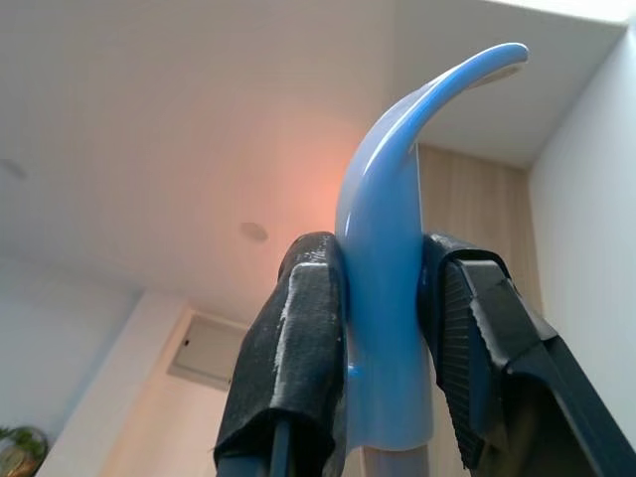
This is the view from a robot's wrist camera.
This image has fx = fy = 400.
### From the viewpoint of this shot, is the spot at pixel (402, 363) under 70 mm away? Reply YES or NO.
NO

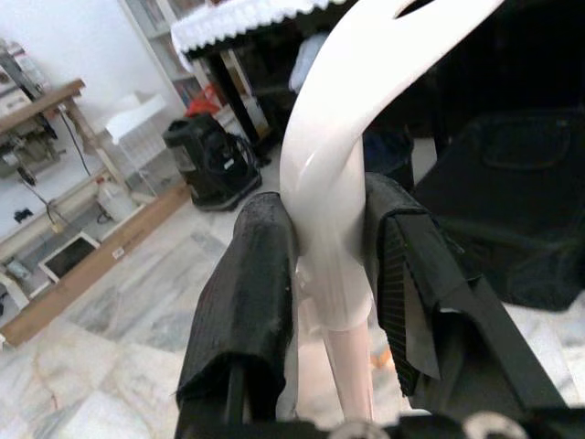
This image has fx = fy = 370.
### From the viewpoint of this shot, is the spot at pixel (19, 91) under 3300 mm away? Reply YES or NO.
YES

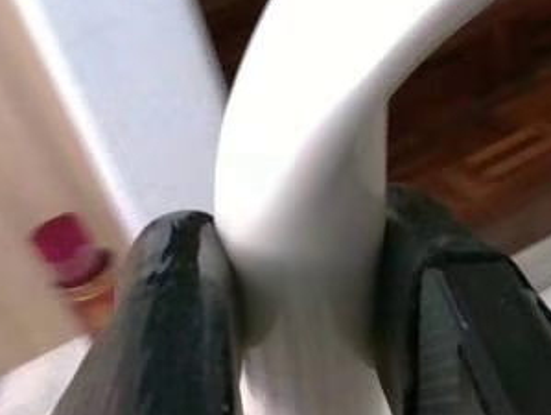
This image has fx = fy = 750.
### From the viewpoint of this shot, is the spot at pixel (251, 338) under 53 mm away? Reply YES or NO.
NO

